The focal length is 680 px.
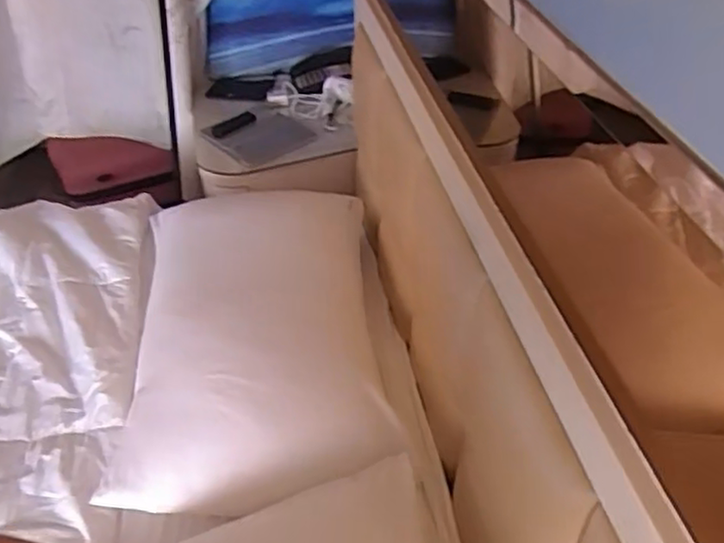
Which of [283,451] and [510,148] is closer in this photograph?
[283,451]

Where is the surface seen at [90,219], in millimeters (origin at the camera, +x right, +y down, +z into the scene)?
(-611, -118, 1538)

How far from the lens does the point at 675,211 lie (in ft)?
4.70

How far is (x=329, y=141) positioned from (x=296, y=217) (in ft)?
1.69

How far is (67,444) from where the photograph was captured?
111.0 cm

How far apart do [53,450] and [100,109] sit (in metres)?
1.21

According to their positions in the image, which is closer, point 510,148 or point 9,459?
point 9,459

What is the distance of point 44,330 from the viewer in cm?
129.0

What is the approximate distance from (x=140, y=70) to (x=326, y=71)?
0.52m

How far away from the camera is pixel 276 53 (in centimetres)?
203.8

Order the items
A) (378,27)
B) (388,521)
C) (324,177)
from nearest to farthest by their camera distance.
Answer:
1. (388,521)
2. (378,27)
3. (324,177)

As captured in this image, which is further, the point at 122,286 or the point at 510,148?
the point at 510,148

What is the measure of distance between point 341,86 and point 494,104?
42.1 cm

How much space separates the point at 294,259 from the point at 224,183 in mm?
559

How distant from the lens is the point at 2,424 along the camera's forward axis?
1.15 m

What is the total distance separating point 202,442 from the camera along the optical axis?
103.6cm

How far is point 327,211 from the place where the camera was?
1.39m

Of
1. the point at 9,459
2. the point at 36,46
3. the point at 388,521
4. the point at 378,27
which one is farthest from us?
the point at 36,46

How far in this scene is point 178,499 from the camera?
997mm

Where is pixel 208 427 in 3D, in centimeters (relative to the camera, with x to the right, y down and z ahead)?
(-23.6, 24.0, 104.7)

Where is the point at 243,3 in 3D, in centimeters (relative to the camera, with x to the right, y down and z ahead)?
(-35.9, -81.1, 206.7)

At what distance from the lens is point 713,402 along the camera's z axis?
3.421ft

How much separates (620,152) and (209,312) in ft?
3.26
